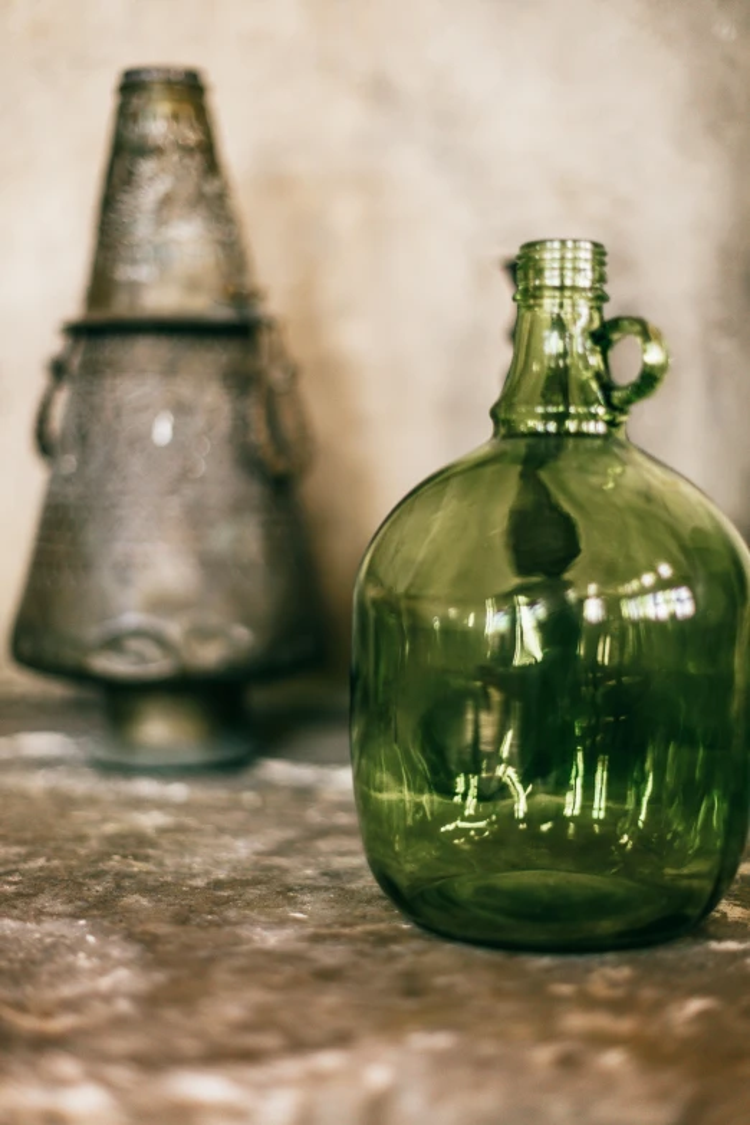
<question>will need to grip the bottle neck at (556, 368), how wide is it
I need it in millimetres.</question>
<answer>approximately 38 millimetres</answer>
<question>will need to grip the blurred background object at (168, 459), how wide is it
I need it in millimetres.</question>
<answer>approximately 147 millimetres</answer>
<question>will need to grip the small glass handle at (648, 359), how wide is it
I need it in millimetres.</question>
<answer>approximately 27 millimetres</answer>
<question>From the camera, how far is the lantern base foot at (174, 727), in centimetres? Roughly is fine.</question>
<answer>approximately 120 centimetres</answer>
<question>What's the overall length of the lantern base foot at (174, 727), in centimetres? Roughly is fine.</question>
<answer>approximately 9 centimetres</answer>
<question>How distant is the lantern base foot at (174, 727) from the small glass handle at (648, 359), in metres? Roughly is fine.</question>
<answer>approximately 0.42 metres</answer>
